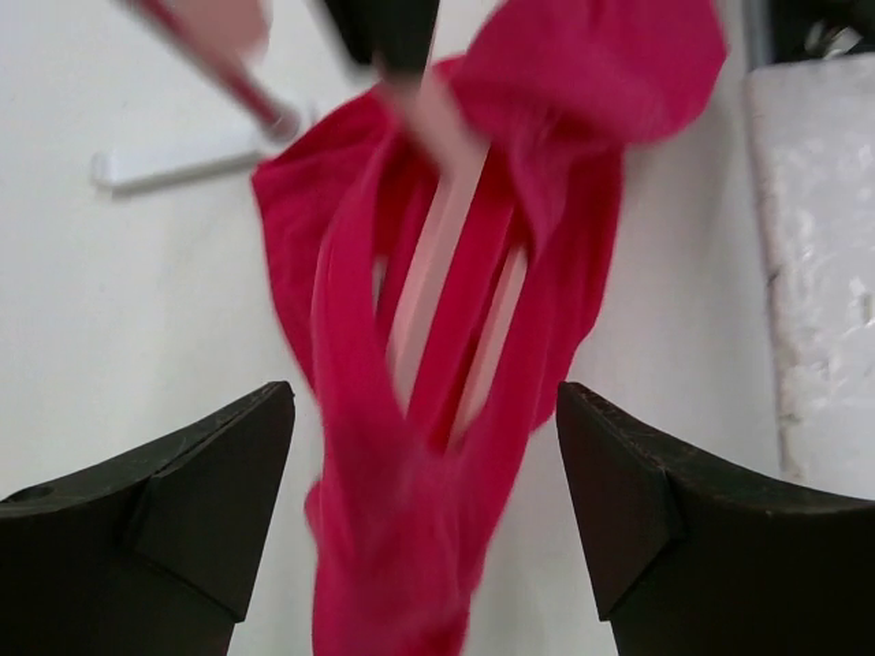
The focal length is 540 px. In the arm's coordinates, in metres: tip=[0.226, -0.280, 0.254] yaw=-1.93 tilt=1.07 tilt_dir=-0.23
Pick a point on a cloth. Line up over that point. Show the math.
Cloth: pixel (566, 81)
Where the gripper would land: (514, 413)
Error right in the picture: about 0.045 m
Error up in the picture: about 0.123 m
Picture right, in the arm's axes = (cos(yaw), sin(yaw)) = (cos(-1.93), sin(-1.93)) = (-0.352, -0.936)
Picture up, in the arm's axes = (-sin(yaw), cos(yaw)) = (0.936, -0.352)
Move = error right * picture right + error up * picture up = 0.045 * (-0.352, -0.936) + 0.123 * (0.936, -0.352) = (0.099, -0.085) m
New position = tip + move = (0.226, -0.280) + (0.099, -0.085) = (0.325, -0.365) m
Distance to move = sqrt(0.099^2 + (-0.085)^2) = 0.130 m
Already lined up (within 0.02 m)? 0.130 >= 0.02, so no
